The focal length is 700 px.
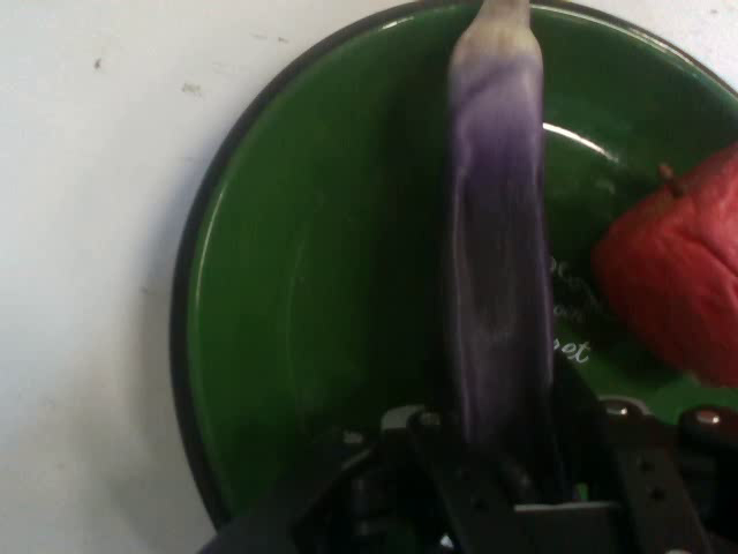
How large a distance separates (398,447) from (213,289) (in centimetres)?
8.7

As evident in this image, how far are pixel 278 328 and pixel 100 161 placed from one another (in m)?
0.08

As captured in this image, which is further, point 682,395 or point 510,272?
point 682,395

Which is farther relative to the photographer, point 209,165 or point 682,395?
point 682,395

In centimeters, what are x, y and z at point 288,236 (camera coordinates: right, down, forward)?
(-2.6, -1.3, 22.1)

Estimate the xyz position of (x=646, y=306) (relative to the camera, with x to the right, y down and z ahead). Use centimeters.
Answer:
(8.7, 1.0, 22.1)

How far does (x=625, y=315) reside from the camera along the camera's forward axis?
9.26 inches

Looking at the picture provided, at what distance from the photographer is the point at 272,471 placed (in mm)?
196

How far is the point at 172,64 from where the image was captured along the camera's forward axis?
0.776 feet

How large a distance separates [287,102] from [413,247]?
0.204 feet

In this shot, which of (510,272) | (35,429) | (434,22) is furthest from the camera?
(434,22)

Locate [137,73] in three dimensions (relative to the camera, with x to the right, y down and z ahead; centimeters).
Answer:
(-7.7, -6.7, 23.3)

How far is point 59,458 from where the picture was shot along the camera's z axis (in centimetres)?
19.9

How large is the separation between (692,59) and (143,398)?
0.728ft

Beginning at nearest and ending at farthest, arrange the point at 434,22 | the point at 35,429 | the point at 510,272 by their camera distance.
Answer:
the point at 510,272 → the point at 35,429 → the point at 434,22

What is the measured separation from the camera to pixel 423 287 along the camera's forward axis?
23.1 centimetres

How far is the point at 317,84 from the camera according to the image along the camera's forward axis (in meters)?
0.22

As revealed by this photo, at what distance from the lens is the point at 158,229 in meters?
0.22

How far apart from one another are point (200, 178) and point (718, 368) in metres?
0.17

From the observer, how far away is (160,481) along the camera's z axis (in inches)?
8.02

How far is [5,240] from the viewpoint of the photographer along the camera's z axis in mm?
211

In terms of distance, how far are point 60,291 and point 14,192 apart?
3.4cm

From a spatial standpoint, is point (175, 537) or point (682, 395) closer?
point (175, 537)
